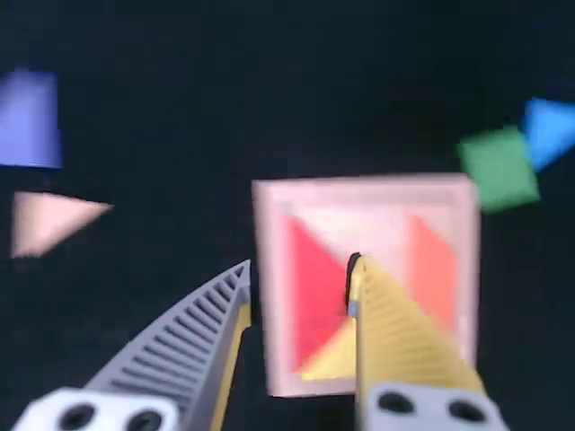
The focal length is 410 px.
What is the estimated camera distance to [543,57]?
0.780 feet

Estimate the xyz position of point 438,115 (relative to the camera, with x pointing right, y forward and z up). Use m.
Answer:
(0.092, 0.234, 0.054)

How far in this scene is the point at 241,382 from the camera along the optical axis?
0.237 meters

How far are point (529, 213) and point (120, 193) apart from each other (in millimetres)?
238

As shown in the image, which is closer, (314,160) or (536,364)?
(314,160)

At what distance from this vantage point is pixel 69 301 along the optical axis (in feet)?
0.724

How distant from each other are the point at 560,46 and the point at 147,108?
0.783 feet

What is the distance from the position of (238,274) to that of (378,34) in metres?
0.168

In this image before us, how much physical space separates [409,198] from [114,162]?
0.163 m

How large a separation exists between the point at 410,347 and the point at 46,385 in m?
0.213

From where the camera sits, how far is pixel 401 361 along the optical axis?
0.088m

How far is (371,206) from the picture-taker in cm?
23.3

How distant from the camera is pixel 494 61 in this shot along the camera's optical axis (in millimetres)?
235

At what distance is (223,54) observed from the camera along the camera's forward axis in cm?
21.7

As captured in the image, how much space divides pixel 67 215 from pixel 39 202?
0.015 metres

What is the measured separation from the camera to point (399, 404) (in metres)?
0.076

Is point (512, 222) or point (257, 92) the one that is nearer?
point (257, 92)

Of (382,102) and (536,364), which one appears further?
(536,364)

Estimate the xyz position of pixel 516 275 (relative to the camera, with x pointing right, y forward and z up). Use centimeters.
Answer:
(14.5, 25.1, -3.9)

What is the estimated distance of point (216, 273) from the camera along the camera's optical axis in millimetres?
229

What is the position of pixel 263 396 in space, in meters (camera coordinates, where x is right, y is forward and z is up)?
(-0.008, 0.239, -0.108)
